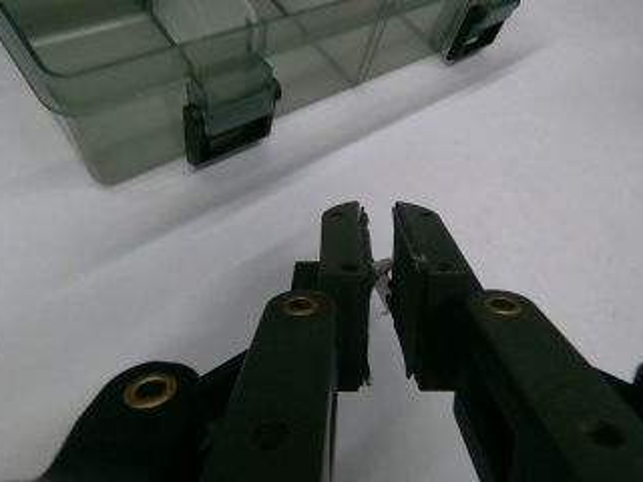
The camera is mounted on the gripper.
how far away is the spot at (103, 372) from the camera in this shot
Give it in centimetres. 10.4 centimetres from the camera.
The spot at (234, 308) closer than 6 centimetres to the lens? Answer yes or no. No
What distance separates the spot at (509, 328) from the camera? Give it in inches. Depth: 2.5 inches.
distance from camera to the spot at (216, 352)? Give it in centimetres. 11.1 centimetres from the camera.
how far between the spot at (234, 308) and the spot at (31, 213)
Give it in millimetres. Just about 59 millimetres.
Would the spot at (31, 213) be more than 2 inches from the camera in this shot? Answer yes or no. Yes
